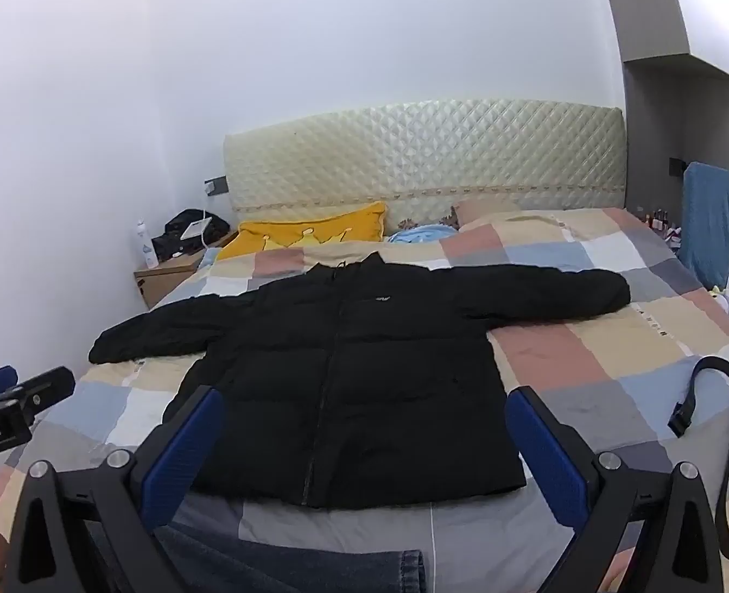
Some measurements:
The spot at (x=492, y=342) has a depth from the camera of 62.4 centimeters.
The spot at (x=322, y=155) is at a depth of 125.3 centimeters.
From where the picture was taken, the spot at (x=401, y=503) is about 34.1 centimeters away.
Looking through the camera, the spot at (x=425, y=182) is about 123.0 centimeters away.
